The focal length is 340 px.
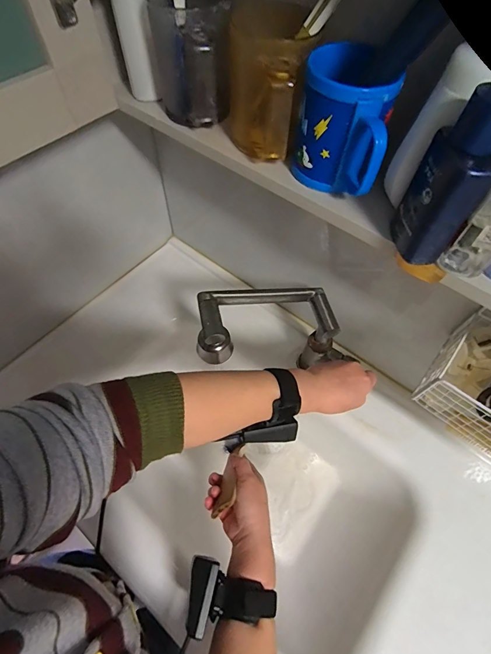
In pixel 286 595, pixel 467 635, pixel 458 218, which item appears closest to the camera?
pixel 458 218

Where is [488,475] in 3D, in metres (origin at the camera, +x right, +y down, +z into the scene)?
(0.373, 0.227, 0.524)

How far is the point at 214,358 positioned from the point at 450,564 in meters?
0.43

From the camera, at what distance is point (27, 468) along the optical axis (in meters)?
0.21

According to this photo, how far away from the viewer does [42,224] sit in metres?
0.49

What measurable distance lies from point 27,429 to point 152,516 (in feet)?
1.14

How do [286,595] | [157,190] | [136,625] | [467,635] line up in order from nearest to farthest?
[136,625]
[467,635]
[286,595]
[157,190]

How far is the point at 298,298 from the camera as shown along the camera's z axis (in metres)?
0.51

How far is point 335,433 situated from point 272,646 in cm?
37.1

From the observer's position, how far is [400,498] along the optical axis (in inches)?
21.44

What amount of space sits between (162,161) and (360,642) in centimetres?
76.5

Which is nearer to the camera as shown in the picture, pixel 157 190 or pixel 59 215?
pixel 59 215

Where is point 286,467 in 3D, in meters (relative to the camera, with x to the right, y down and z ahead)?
(0.077, 0.269, 0.653)

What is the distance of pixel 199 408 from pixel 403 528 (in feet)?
1.34

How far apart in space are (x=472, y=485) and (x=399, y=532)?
0.13 m

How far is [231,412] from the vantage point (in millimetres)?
339

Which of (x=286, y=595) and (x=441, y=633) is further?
(x=286, y=595)

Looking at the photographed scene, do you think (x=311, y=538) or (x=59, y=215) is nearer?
(x=59, y=215)

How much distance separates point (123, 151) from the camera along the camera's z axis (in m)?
0.52

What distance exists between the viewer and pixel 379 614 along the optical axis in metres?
0.45

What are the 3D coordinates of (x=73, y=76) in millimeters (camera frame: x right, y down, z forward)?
(-182, -265, 361)

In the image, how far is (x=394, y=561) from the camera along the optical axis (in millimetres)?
484

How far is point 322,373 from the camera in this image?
41.6 cm
